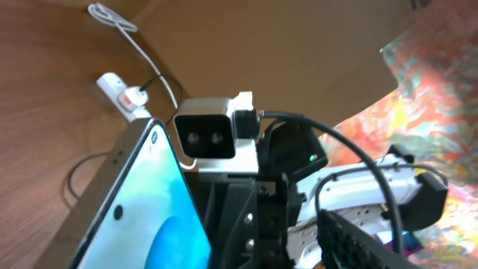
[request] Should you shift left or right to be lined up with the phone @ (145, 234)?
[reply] left
